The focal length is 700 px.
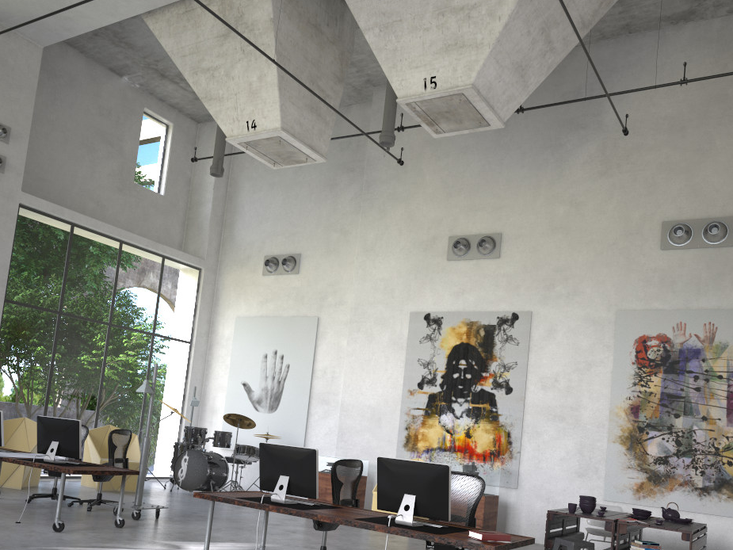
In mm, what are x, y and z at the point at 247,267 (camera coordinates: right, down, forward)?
(-2749, -159, 16269)

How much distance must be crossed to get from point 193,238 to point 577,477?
34.1 ft

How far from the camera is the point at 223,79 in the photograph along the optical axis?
441 inches

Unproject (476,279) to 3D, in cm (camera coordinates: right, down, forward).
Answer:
(198, 9, 1263)

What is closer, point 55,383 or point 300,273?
point 300,273

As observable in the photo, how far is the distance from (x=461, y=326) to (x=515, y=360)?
121 centimetres

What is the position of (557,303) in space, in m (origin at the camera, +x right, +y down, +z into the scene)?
(3.21, 0.48, 11.74)

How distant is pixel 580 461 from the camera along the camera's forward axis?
427 inches

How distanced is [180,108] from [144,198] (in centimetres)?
240

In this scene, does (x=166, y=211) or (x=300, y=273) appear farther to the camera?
(x=166, y=211)

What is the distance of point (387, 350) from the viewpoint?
13.2m

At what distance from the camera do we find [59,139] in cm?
1432

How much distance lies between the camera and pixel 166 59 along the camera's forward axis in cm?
1476

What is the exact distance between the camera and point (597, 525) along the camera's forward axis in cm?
973

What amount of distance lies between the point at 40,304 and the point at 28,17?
1879 cm

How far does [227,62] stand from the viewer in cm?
1116

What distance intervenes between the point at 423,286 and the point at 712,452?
223 inches

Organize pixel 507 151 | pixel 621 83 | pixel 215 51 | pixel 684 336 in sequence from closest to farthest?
pixel 684 336, pixel 215 51, pixel 621 83, pixel 507 151

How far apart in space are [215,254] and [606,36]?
9426mm

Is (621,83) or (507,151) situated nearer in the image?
(621,83)

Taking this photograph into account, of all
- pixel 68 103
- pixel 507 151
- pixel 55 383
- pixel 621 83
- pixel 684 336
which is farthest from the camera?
pixel 55 383

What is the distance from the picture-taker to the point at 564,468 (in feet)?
35.9

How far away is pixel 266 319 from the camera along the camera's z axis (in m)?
15.5
